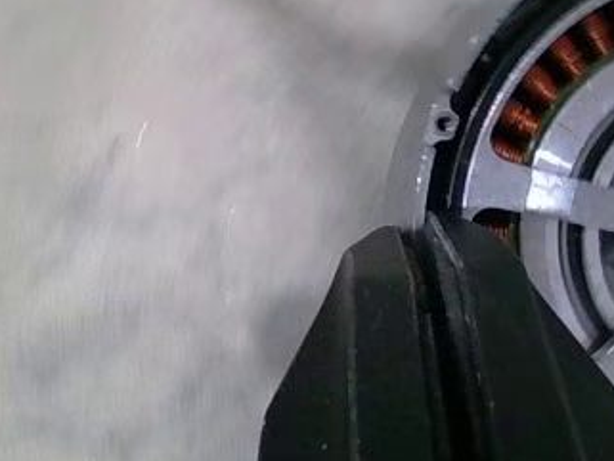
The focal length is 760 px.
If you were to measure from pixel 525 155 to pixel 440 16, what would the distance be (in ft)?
0.120

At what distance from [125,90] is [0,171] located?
0.027 metres

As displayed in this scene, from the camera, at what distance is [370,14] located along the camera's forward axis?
0.141m

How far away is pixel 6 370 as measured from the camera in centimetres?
14.5

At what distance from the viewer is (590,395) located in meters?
0.063

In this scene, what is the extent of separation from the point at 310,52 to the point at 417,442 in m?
0.095

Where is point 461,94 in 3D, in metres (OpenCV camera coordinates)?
(0.025, -0.022, 0.120)

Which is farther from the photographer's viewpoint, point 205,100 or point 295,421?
point 205,100

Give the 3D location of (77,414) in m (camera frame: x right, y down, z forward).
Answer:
(-0.043, 0.034, 0.146)

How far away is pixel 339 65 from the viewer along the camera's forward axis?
0.142 meters

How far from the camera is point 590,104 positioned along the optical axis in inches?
4.68

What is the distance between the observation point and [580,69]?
118 millimetres

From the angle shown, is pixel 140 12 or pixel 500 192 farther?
pixel 140 12

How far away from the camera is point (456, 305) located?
7.3 cm

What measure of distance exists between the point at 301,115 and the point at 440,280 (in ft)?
0.234

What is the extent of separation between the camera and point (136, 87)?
143 millimetres

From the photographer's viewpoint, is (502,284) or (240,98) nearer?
(502,284)

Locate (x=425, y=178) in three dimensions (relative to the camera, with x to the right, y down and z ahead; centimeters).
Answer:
(1.9, -0.8, 11.6)

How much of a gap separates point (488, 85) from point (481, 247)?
0.046m

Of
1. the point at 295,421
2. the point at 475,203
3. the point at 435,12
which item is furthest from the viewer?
the point at 435,12

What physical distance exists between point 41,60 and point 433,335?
101 mm

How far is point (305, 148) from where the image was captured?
142mm

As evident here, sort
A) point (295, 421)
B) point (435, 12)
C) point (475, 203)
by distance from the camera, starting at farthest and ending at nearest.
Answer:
point (435, 12) → point (475, 203) → point (295, 421)
